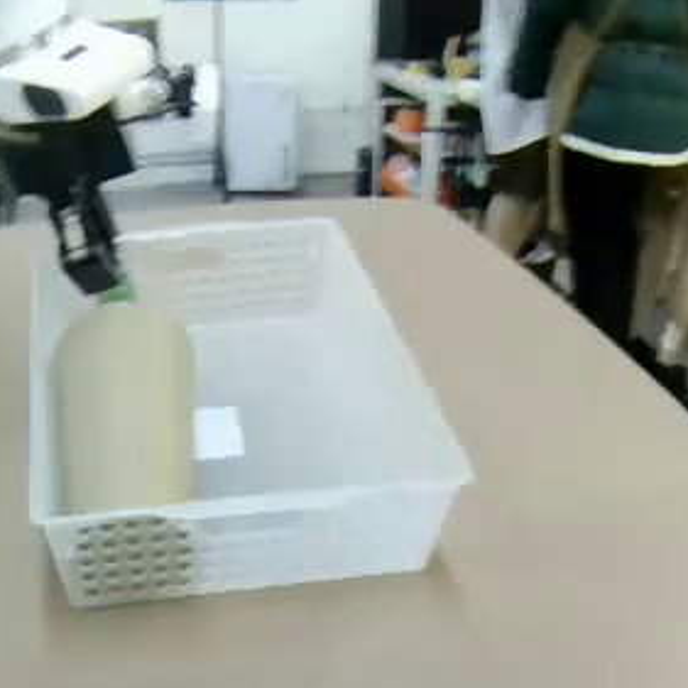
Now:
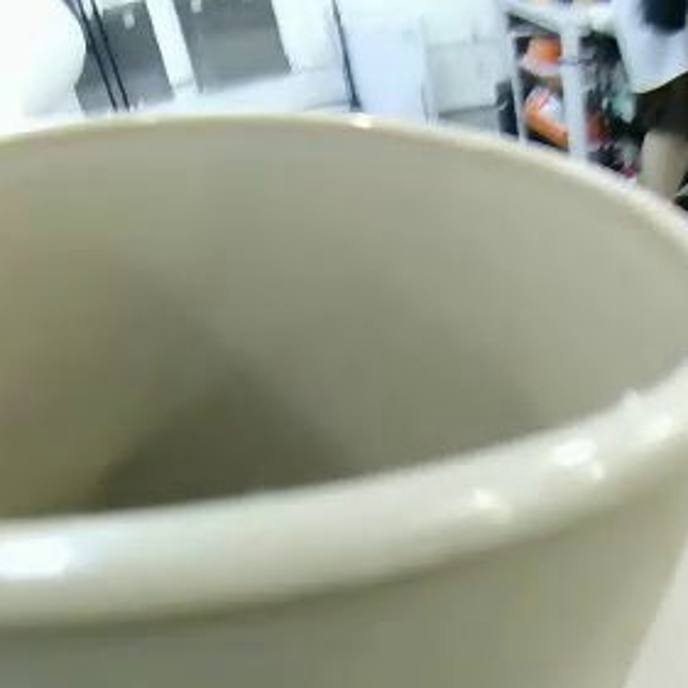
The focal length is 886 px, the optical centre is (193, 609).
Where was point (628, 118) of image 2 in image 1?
[479, 185]
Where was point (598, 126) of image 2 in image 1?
[450, 191]
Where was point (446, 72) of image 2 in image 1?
[313, 136]
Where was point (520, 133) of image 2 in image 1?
[372, 193]
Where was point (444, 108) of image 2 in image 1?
[304, 172]
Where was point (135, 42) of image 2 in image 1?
hidden
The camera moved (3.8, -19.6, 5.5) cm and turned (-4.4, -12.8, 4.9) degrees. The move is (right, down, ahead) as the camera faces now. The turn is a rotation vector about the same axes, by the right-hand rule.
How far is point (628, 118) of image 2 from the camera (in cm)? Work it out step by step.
Same point in image 1: (479, 185)
Lens distortion: too large to triangulate
Depth by eye ≈ 218.0 cm
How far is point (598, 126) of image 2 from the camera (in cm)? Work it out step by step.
Same point in image 1: (450, 191)
Lens distortion: too large to triangulate
Depth by eye ≈ 232.6 cm
